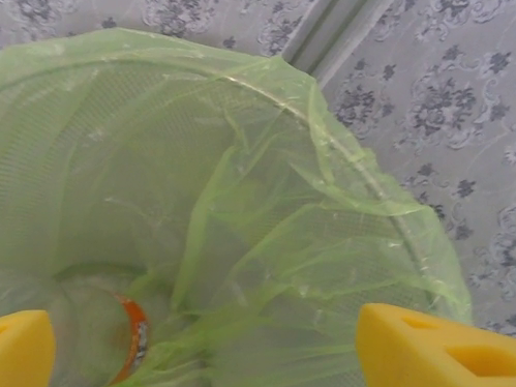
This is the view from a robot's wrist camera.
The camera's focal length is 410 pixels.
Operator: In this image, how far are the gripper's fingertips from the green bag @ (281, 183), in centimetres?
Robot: 18.8 centimetres.
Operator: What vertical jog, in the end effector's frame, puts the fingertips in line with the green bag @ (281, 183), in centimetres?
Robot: 5.0 centimetres down.
